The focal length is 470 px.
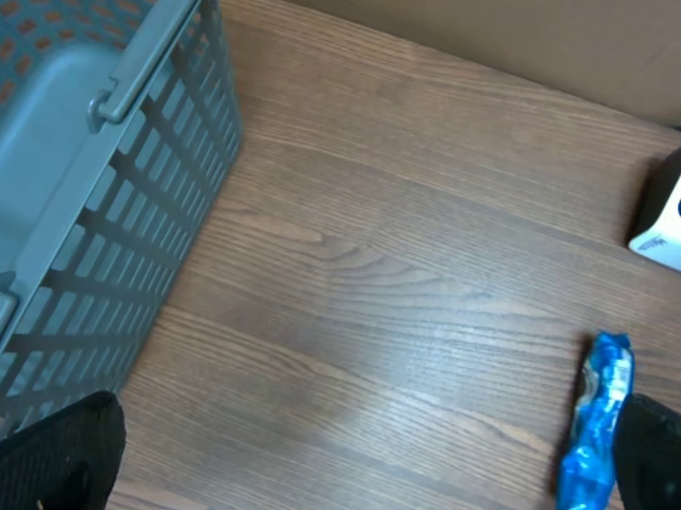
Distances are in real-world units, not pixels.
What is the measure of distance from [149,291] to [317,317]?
160 mm

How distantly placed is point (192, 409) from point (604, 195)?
1.597 feet

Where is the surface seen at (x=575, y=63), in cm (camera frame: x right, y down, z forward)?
(25.2, -20.5, 48.3)

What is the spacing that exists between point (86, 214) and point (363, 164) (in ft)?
1.02

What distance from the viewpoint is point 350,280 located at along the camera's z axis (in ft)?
1.58

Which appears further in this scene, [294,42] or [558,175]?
[294,42]

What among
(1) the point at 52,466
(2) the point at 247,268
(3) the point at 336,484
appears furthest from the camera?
(2) the point at 247,268

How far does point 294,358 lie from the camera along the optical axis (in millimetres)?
466

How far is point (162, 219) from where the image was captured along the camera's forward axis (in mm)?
356

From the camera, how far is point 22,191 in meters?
0.49

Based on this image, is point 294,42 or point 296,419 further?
point 294,42

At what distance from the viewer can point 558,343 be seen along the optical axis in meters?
0.47

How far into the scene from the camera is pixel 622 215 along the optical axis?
0.49 metres

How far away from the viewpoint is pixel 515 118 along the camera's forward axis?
1.697ft

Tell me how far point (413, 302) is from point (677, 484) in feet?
1.34

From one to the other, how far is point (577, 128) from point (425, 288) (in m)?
0.26

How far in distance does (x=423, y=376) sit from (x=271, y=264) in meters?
0.19

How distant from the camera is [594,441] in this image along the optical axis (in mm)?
427

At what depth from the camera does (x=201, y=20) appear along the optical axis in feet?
0.95

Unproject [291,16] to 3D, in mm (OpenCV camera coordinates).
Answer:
(-56, -278, 544)

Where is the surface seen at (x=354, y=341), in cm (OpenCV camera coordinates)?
(1.5, 8.7, 46.9)

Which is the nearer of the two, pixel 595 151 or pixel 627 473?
pixel 627 473

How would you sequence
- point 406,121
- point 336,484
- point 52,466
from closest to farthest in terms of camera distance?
point 52,466 → point 336,484 → point 406,121
